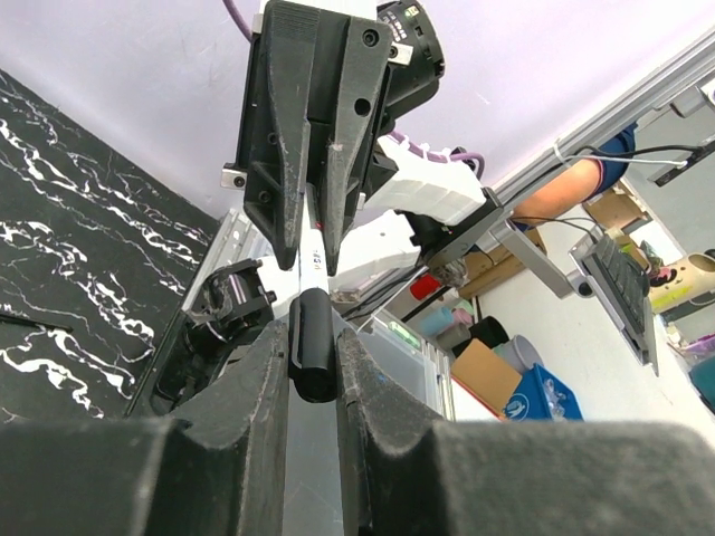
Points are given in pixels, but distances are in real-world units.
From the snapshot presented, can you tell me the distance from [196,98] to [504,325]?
2482 millimetres

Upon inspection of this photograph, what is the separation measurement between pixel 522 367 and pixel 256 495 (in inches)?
92.95

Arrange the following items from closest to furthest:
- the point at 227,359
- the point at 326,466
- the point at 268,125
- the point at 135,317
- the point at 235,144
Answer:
the point at 268,125 < the point at 135,317 < the point at 227,359 < the point at 326,466 < the point at 235,144

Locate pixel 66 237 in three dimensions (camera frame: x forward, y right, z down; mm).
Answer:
(578, -365, -39)

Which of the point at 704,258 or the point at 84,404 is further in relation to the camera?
the point at 704,258

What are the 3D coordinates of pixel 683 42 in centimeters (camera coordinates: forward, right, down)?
(64.1, 41.0, -28.4)

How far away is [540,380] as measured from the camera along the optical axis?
80.18 inches

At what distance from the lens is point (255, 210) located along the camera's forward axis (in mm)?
232

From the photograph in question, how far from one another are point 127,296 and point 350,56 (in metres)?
0.492

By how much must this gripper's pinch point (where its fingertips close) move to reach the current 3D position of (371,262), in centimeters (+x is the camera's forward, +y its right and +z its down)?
(44.2, 3.0, -2.5)

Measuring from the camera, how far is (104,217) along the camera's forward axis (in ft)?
2.099

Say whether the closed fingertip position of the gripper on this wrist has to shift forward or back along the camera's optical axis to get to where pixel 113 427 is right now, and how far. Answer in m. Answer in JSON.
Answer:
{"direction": "back", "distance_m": 0.116}

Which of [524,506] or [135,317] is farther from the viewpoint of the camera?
[135,317]

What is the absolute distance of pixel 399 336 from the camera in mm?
1015

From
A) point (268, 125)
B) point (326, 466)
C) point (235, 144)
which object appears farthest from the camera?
point (235, 144)

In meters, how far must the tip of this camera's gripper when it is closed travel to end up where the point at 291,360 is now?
0.022

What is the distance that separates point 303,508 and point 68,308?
379 mm

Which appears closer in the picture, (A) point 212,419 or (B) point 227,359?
(A) point 212,419

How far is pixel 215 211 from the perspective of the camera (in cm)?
82.5

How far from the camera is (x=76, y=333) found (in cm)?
51.9

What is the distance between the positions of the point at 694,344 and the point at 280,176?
8.474 feet

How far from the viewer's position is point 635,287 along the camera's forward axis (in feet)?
2.491

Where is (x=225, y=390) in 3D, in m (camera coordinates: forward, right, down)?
(0.088, -0.025, 0.023)

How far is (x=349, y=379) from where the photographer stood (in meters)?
0.097

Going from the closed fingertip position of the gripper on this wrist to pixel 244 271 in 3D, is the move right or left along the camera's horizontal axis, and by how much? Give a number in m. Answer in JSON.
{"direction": "left", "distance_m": 0.119}

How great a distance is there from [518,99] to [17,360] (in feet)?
2.286

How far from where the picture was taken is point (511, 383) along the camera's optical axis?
1583 millimetres
